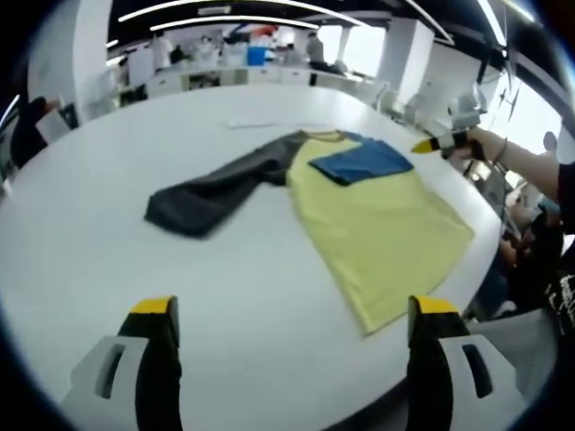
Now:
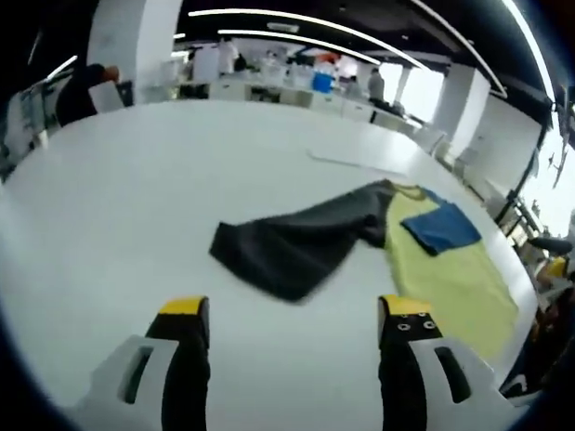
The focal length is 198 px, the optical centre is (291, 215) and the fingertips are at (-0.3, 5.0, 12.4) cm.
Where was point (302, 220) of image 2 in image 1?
[211, 177]
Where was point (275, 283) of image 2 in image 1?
[188, 226]
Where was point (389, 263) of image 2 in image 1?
[291, 197]
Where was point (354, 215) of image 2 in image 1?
[254, 163]
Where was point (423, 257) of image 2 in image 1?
[331, 188]
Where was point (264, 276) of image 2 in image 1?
[181, 226]
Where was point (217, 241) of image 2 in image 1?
[150, 209]
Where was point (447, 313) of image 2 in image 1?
[363, 236]
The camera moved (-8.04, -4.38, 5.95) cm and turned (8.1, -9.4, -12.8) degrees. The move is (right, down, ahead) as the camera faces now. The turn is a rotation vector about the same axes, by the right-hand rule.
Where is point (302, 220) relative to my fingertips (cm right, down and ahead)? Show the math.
Match in image 1: (211, 177)
Lens distortion: too large to triangulate
Depth by eye ≈ 25.4 cm
Right of the camera = (x − centre x) × depth ÷ focal length = (302 − 291) × 25.4 ÷ 198 = 1.4 cm
Down from the camera = (y − centre y) × depth ÷ focal length = (220 − 215) × 25.4 ÷ 198 = 0.6 cm
Offset = (right, down, depth) − fingertips = (1.4, 0.6, 25.4) − (-0.3, 5.0, 12.4) = (1.7, -4.4, 13.0) cm
Between the fingers? no
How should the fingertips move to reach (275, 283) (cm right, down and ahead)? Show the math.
Match in image 1: (188, 226)
Lens distortion: too large to triangulate
Depth by eye ≈ 18.0 cm
Right of the camera ≈ -1.5 cm
Down from the camera ≈ 6.5 cm
Offset = (right, down, depth) − fingertips = (-1.5, 6.5, 18.0) − (-0.3, 5.0, 12.4) = (-1.2, 1.5, 5.6) cm
Between the fingers? no
